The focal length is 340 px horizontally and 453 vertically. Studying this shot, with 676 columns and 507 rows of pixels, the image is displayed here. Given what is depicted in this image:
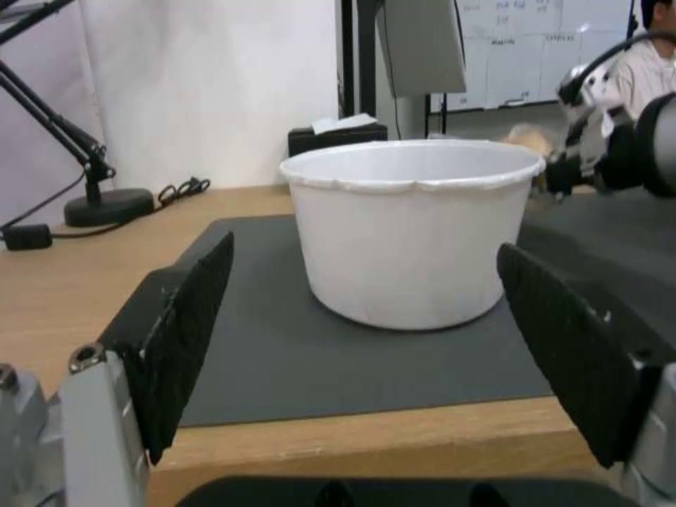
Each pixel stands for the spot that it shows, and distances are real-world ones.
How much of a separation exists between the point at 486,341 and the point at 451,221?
81 mm

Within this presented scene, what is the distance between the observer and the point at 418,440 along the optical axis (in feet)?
0.648

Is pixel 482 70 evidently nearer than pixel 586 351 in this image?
No

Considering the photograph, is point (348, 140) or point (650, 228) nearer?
point (650, 228)

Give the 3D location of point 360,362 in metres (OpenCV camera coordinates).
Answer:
(0.016, 0.058, 0.245)

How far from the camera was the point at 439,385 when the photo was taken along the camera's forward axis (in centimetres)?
22.3

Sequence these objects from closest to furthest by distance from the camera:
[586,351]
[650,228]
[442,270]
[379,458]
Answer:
1. [586,351]
2. [379,458]
3. [442,270]
4. [650,228]

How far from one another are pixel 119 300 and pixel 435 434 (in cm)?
31.4

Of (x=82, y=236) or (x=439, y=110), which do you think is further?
(x=439, y=110)

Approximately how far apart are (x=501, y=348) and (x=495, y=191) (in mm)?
88

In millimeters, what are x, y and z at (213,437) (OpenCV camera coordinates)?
(-74, 81, 202)

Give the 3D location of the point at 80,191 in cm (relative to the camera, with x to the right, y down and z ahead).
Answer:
(-55.3, -10.3, 72.8)

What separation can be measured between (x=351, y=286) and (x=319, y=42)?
603 millimetres

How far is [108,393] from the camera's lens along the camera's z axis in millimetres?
67

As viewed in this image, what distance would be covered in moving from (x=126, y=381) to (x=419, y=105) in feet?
9.647

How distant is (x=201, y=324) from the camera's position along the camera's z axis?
102mm

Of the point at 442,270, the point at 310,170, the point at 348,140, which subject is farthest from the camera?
the point at 348,140

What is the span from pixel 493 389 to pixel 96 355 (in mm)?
214

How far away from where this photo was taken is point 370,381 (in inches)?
9.05

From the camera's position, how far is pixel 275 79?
0.745 meters

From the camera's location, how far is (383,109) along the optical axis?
2.767 metres

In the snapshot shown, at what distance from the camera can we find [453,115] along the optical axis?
9.432 ft

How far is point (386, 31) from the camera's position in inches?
70.83
